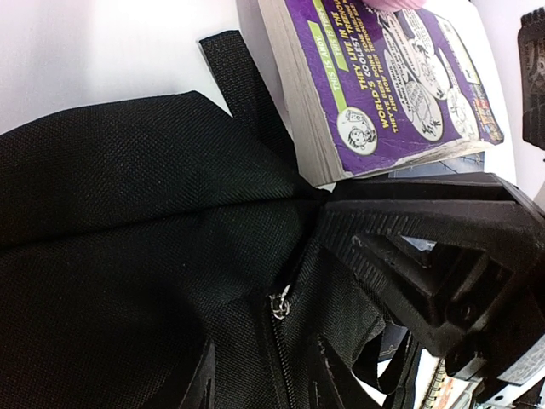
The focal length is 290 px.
For a person standing where the camera is and facing the same way, which hand, right or left, is farther from the purple book at [400, 94]?
Left.

Cropping away the lower part of the picture bit by bit, which of the zipper at [281, 306] or the purple book at [400, 94] is the last to remain?
The purple book.

In a left-right flipped copy of this picture, which side would the purple book at [400, 94] be on relative to the zipper at [281, 306], left or right?
Left.

In OpenGL-style texture coordinates with v = 0 at the bottom of the image, which has the smaller v, the purple book at [400, 94] or the zipper at [281, 306]?
The zipper.

